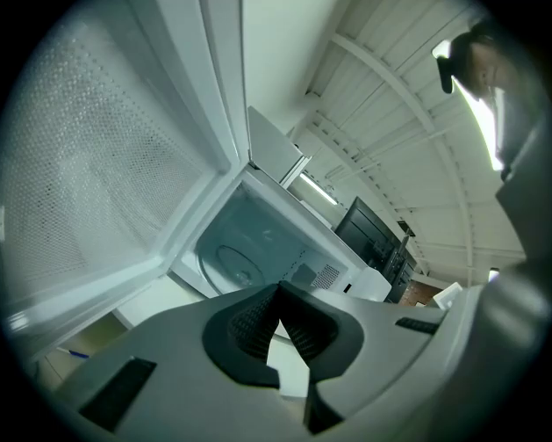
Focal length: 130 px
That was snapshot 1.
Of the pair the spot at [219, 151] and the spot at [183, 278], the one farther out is the spot at [183, 278].
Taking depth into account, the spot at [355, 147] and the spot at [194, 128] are 2736 millimetres apart.
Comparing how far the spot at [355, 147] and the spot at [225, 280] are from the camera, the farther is the spot at [355, 147].
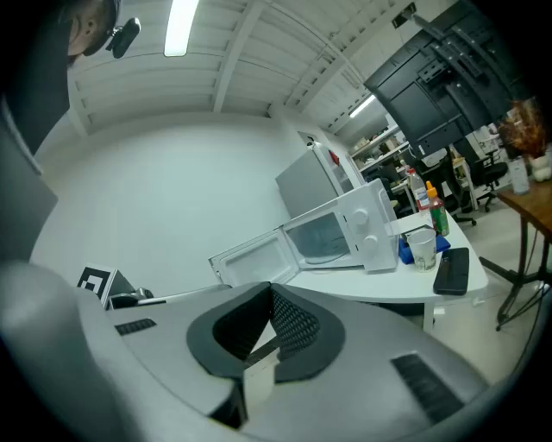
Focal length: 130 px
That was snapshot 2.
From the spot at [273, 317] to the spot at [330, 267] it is 505 millimetres.
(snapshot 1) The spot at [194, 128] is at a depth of 72 millimetres.
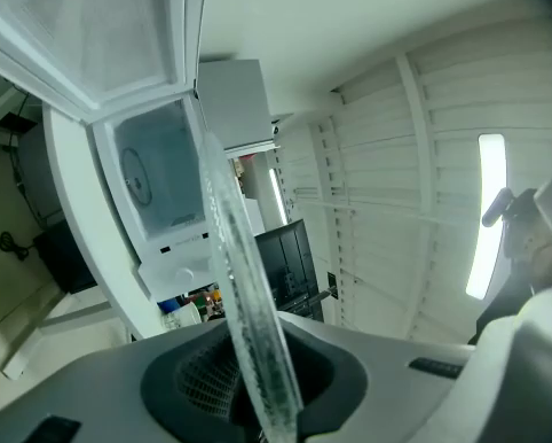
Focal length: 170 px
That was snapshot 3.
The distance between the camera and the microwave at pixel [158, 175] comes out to 498 millimetres.
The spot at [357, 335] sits 69 millimetres from the camera.
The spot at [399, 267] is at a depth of 2118 millimetres.
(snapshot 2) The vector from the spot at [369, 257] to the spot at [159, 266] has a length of 1193 millimetres.
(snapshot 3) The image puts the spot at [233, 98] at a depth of 827 millimetres.
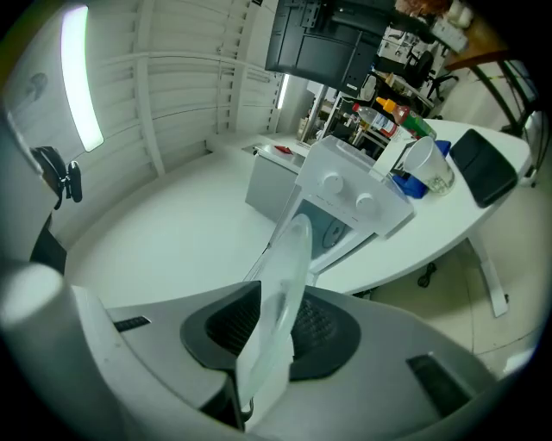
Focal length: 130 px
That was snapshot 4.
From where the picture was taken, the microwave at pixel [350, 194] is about 244 millimetres away.
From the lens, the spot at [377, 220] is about 241 millimetres away.
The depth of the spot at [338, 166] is 222 millimetres.
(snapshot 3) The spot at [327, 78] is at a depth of 1500 millimetres.
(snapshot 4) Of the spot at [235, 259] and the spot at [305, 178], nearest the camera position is the spot at [305, 178].
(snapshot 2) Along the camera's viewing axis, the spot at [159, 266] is 727 millimetres out.
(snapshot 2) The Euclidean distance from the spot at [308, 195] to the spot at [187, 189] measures 1052 millimetres.
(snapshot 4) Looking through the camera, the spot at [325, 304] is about 69 millimetres away.
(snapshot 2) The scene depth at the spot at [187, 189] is 996 millimetres.
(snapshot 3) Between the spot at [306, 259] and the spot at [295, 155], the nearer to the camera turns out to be the spot at [306, 259].
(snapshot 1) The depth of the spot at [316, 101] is 1558 millimetres.
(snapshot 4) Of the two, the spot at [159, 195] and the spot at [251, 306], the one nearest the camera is the spot at [251, 306].
